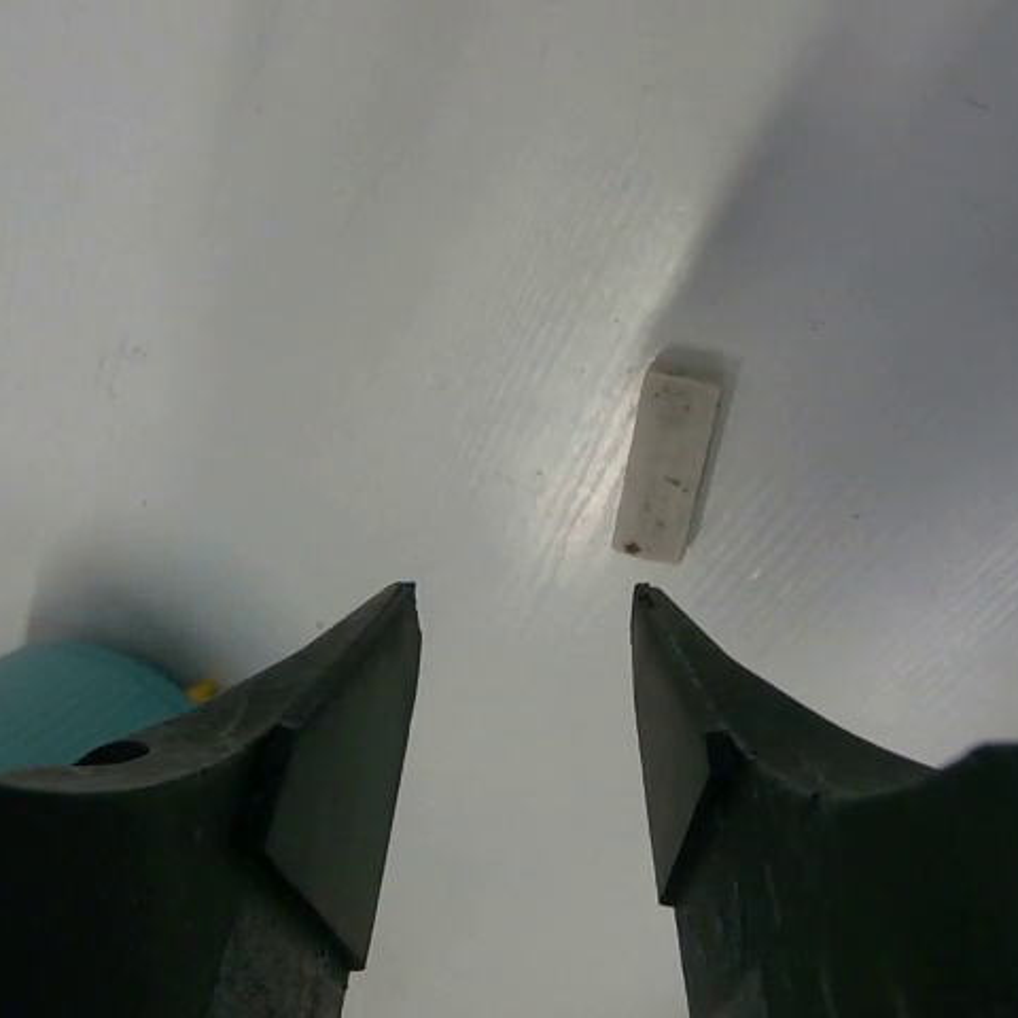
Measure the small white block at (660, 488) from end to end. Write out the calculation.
Actual size: about 5.3 cm
Edge pixels: (645, 559), (685, 376)
Apparent size = sqrt((685 - 645)^2 + (559 - 376)^2) = 187 px
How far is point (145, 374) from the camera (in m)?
0.28
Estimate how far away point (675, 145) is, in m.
0.20
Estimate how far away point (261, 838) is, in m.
0.07
